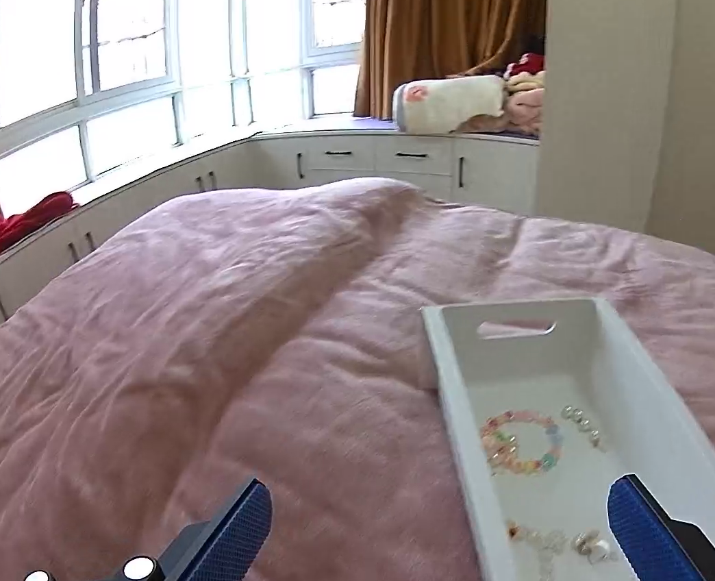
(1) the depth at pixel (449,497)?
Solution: approximately 30.4 cm
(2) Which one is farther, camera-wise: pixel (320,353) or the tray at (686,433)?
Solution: pixel (320,353)
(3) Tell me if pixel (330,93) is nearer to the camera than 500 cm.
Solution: yes
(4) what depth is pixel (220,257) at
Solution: approximately 74.1 cm
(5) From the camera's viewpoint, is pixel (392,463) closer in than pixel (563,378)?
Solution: yes
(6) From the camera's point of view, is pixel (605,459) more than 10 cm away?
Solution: yes
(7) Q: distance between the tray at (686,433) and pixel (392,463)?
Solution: approximately 24.0 cm
